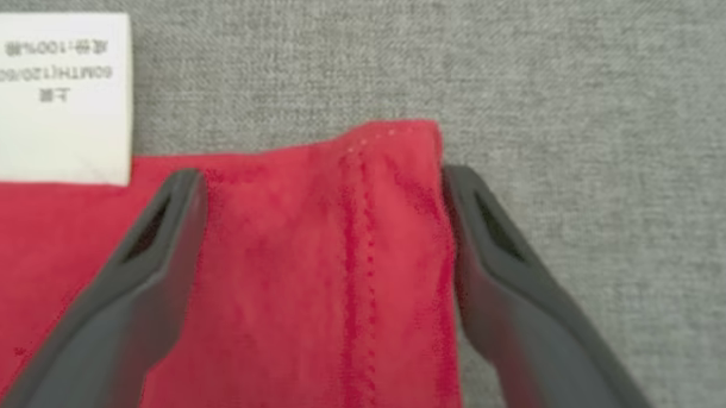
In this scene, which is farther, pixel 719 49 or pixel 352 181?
pixel 719 49

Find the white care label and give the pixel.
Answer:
(52,98)

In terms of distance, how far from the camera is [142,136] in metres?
0.11

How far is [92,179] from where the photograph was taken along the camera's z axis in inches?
3.96

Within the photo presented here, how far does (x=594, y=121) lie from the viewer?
0.12 m

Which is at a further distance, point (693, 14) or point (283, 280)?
point (693, 14)

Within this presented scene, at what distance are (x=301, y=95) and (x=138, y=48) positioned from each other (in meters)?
0.04

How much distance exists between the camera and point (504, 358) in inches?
3.20

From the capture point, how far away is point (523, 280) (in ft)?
0.28

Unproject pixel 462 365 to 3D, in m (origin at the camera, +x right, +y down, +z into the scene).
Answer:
(0.017, 0.027, 0.105)

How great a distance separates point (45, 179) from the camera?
100 mm

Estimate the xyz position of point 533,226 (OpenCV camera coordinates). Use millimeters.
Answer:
(31, 4, 112)

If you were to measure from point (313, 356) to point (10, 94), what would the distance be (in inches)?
2.77

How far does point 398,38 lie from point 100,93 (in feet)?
0.20

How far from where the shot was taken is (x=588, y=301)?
110mm

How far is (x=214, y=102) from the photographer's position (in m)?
0.11

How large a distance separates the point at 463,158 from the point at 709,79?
0.05 m
